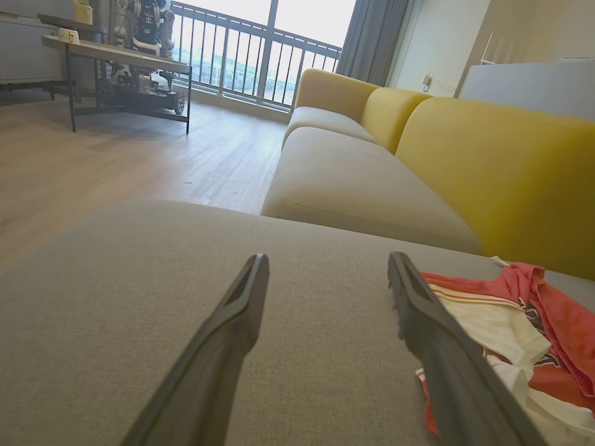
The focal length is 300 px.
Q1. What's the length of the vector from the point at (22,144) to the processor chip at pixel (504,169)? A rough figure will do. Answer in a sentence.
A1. I can't tell, because I don't see any processor chip.

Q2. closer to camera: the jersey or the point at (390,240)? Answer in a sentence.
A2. Pretty sure it's the jersey.

